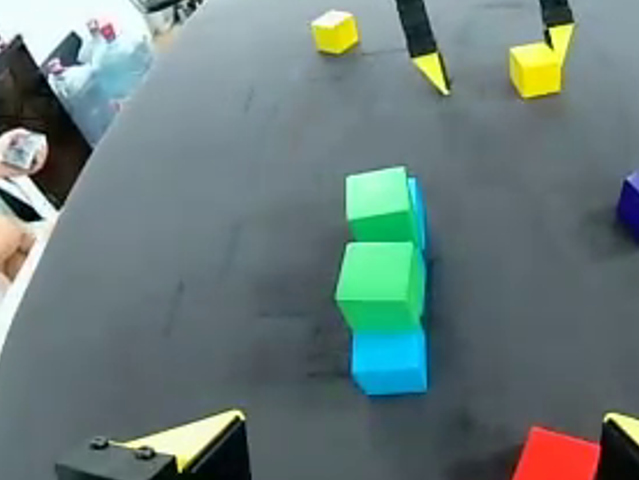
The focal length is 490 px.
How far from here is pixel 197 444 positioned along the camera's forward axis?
0.095 metres

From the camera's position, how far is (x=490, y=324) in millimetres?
234

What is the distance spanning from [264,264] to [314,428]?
0.113m

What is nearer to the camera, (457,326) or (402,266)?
(402,266)

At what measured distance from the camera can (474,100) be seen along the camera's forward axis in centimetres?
34.6

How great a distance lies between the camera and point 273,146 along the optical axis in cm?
38.0

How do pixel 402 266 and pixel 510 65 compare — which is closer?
pixel 402 266

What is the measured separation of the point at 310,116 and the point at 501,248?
20.3 cm

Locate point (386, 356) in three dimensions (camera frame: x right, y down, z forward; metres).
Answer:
(0.029, 0.052, 0.210)

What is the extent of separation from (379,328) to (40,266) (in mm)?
339

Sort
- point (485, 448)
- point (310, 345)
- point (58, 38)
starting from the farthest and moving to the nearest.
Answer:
point (58, 38) > point (310, 345) > point (485, 448)

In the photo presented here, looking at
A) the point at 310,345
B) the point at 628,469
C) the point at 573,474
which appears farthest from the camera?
the point at 310,345

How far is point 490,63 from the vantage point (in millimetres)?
370

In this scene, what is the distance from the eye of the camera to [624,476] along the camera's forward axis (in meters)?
0.077

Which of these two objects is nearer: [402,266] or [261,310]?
[402,266]

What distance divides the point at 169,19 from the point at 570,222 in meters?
2.930

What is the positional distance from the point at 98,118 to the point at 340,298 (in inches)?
79.96

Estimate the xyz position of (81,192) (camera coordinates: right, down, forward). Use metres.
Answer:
(-0.238, -0.046, 0.440)

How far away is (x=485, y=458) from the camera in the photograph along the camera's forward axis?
0.636ft

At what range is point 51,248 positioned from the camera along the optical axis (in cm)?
40.2

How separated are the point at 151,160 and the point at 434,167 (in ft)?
0.863

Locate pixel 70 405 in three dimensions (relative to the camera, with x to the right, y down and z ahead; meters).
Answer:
(-0.175, 0.108, 0.287)

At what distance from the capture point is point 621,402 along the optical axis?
7.26 inches
